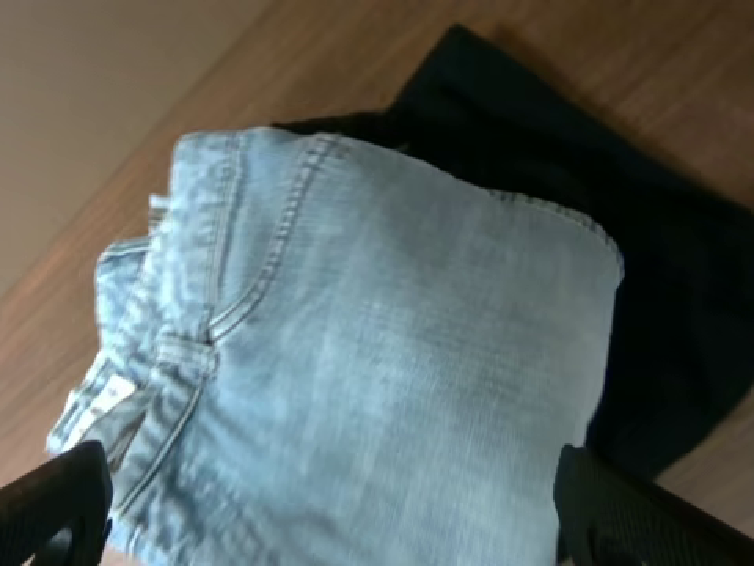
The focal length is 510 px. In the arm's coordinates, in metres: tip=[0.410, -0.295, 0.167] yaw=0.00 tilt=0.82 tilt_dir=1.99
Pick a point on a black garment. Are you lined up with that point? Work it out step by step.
Black garment: at (731, 274)
Where the gripper would land if lowered straight down: (486, 453)
Gap right in the picture ≈ 0.112 m
Gap up in the picture ≈ 0.076 m
Picture right, in the arm's axes = (cos(yaw), sin(yaw)) = (cos(0.00), sin(0.00)) = (1.000, 0.000)
Picture up, in the arm's axes = (-sin(yaw), cos(yaw)) = (0.000, 1.000)
Move = gap right · picture right + gap up · picture up = 0.112 · (1.000, 0.000) + 0.076 · (0.000, 1.000) = (0.112, 0.076) m
Goal = tip + move = (0.410, -0.295) + (0.112, 0.076) = (0.522, -0.219) m
Distance to move = √(0.112² + 0.076²) = 0.135 m
Lined up (within 0.02 m)? 0.135 ≥ 0.02, so no
